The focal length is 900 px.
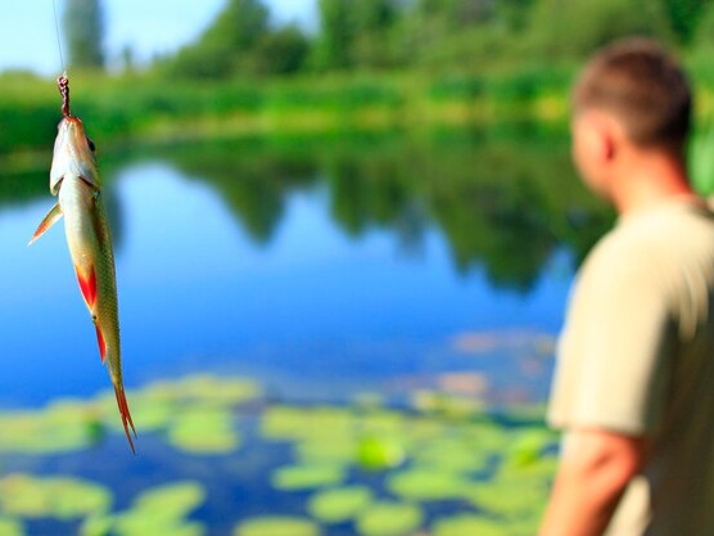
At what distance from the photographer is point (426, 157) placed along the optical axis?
516 inches

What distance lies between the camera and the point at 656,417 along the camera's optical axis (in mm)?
991

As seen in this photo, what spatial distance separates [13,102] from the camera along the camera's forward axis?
7.58 m

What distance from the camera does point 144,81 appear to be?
17.7 meters

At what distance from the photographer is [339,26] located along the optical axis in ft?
95.0

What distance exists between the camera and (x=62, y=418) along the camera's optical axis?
376 centimetres

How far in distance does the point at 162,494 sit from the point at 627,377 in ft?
7.78

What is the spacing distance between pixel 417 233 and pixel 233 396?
403 centimetres

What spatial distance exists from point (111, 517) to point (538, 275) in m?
3.85

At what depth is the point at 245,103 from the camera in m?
21.4

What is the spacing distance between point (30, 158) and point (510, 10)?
19155 millimetres

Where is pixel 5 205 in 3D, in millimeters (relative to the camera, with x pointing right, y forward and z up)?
(-3288, 8472, 589)

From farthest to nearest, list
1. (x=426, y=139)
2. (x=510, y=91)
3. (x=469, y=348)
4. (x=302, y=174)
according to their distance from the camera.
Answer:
(x=510, y=91) → (x=426, y=139) → (x=302, y=174) → (x=469, y=348)

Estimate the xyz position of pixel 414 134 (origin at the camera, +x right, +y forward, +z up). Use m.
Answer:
(1.13, 17.82, 2.64)

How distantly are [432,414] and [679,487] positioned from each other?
260 cm

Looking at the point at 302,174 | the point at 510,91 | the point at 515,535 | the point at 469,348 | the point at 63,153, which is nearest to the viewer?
the point at 63,153

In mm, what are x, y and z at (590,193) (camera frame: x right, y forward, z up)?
(2275, 8800, 727)

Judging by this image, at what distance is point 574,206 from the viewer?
26.3ft

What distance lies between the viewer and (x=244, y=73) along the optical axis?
80.1 ft

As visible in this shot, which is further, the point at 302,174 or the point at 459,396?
the point at 302,174

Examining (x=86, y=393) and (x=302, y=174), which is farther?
(x=302, y=174)

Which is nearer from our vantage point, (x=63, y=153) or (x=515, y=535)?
(x=63, y=153)

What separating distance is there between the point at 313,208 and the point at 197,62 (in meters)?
15.4
